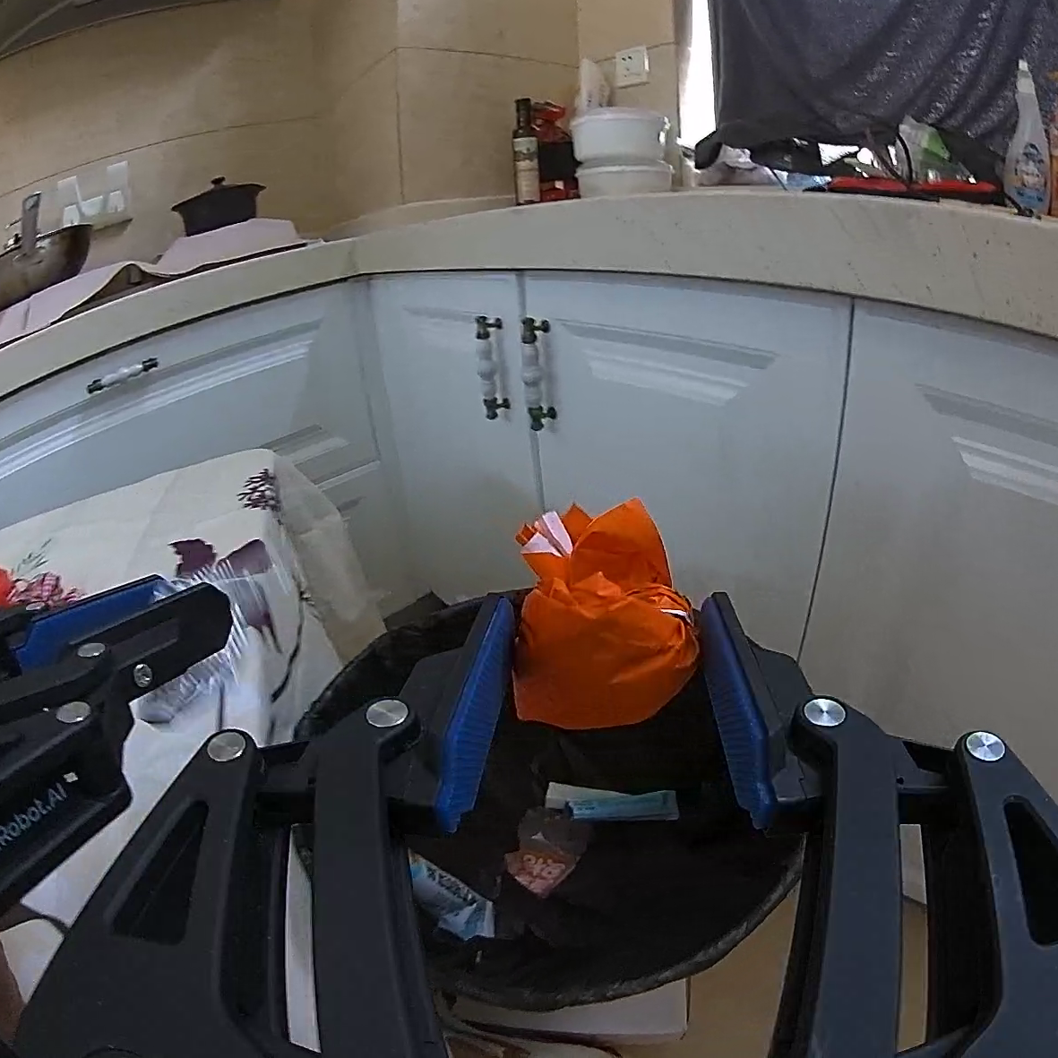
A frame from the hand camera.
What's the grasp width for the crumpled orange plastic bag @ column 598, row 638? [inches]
approximately 1.4 in
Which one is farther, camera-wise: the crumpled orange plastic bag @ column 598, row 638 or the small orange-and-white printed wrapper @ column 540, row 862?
the small orange-and-white printed wrapper
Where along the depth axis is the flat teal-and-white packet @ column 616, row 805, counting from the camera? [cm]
approximately 33.3 cm
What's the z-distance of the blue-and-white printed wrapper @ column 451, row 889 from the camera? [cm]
approximately 24.3 cm
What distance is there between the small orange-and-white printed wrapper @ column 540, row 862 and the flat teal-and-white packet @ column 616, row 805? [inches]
approximately 2.7 in
